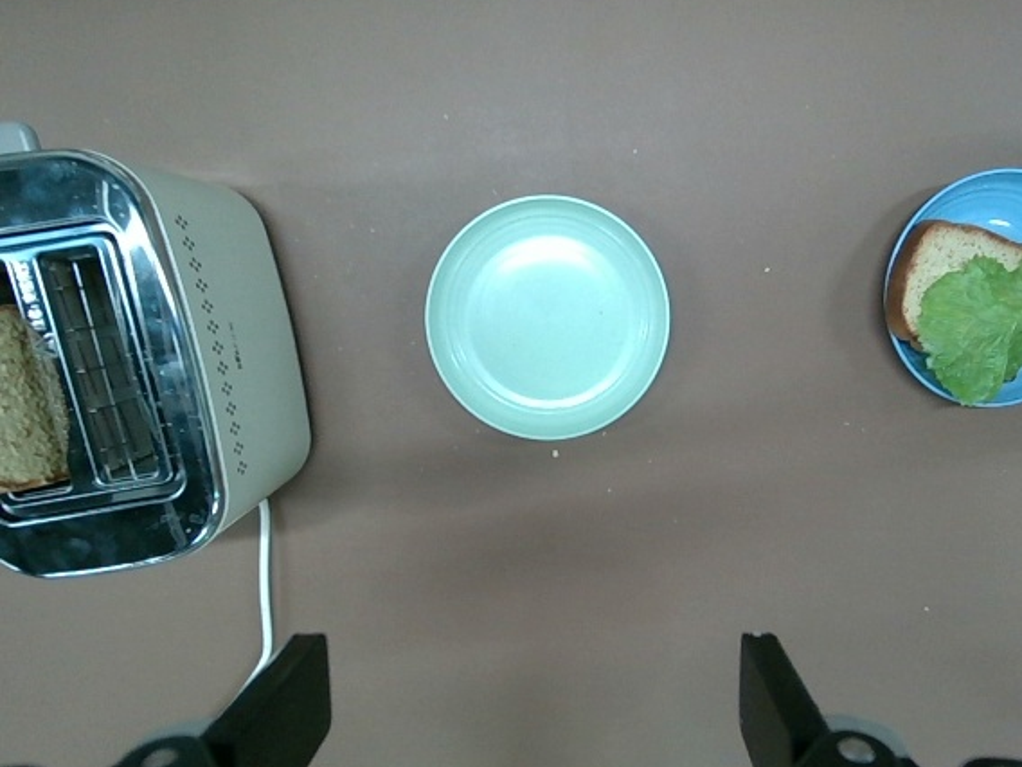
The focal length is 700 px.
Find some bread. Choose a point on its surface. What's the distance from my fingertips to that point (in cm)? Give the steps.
Where the fingertips would meet: pixel (537, 647), depth ≈ 16.4 cm
Bread: pixel (33, 413), depth ≈ 40.8 cm
Ahead = object depth − fingertip depth = 40.8 − 16.4 = 24.4 cm
Right of the fingertips ≈ -31.4 cm
Down from the fingertips ≈ -4.5 cm
Distance = √(ahead² + right² + down²) = √(24.4² + (-31.4)² + (-4.5)²) = 40.0 cm
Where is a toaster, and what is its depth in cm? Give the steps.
Pixel: (141, 276)
Edges: (155, 170), (155, 562)
Size in pixels = 562 − 170 = 392 px
Physical size ≈ 23.9 cm
Distance = focal length × physical size / size in pixels = 700 × 23.9 / 392 = 42.7 cm
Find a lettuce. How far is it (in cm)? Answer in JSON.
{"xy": [985, 312], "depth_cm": 55.0}
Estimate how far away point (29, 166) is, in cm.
38.2
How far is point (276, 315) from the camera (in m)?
0.540
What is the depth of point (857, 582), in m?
0.640
